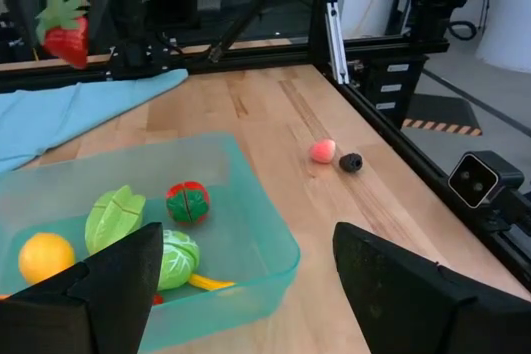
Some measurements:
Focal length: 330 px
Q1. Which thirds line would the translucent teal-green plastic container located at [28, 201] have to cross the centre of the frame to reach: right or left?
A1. right

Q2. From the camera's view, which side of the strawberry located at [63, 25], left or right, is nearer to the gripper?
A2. right

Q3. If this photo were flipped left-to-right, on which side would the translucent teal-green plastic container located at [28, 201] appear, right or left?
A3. right

